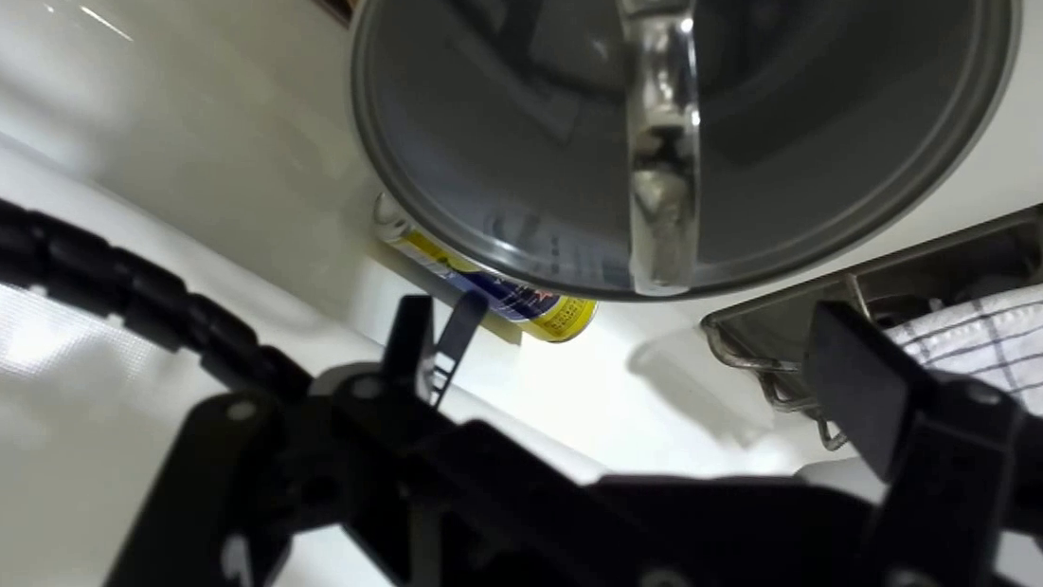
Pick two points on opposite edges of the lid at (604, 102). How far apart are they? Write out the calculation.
Physical span ≈ 16.5 cm
Edges: (352, 102), (1000, 102)
Span in pixels = 1000 - 352 = 648 px
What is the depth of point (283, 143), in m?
0.353
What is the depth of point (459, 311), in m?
0.380
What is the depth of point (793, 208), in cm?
23.0
